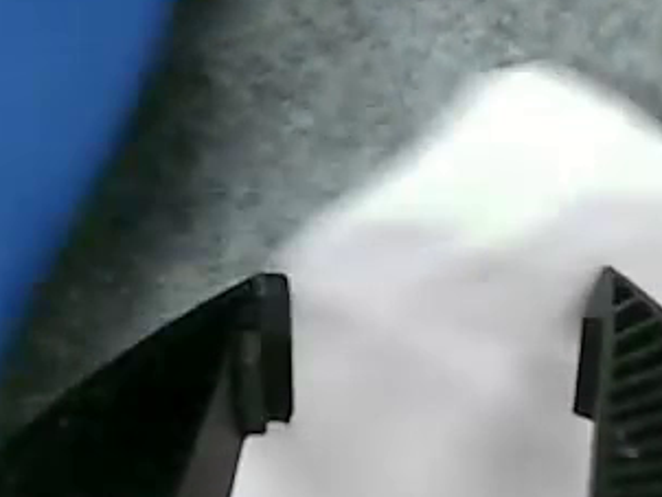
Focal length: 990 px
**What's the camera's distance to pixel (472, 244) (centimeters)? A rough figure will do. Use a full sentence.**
Pixel (472, 244) is at a depth of 13 cm.

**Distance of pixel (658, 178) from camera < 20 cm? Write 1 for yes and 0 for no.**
1

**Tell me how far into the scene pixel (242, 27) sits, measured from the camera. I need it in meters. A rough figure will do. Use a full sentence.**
Pixel (242, 27) has a depth from the camera of 0.13 m.

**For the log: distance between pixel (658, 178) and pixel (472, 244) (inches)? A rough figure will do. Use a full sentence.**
The estimated distance from pixel (472, 244) to pixel (658, 178) is 1 in.

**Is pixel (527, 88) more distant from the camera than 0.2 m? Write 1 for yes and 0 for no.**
0

